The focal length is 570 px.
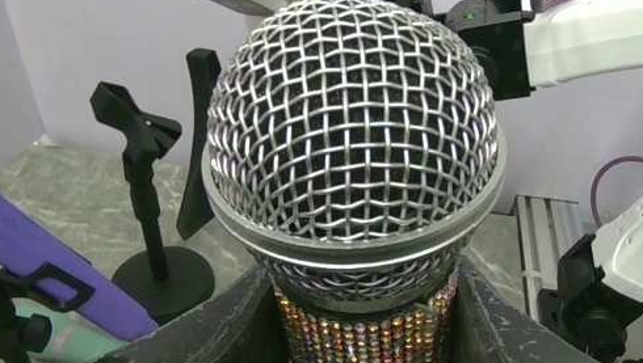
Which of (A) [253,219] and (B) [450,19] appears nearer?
(A) [253,219]

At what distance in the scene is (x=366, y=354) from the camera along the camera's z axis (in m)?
0.081

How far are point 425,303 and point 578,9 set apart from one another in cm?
32.6

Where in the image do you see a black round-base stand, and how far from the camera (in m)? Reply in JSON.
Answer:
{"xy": [143, 130], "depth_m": 0.517}

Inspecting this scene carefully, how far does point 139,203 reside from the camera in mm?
571

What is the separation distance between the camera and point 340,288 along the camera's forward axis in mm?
88

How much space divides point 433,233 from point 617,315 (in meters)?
0.484

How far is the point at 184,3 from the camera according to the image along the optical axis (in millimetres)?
741

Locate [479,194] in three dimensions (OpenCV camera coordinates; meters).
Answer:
(0.025, 0.002, 0.085)

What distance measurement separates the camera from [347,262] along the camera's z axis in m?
0.081

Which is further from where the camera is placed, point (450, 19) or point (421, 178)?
point (450, 19)

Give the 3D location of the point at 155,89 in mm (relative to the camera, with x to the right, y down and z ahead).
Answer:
(-226, -127, 826)

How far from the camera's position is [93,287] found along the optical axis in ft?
1.427

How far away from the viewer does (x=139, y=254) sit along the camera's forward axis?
681 mm

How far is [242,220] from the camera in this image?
3.37 inches

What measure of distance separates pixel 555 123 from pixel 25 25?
71.8cm

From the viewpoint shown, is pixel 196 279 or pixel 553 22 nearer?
pixel 553 22
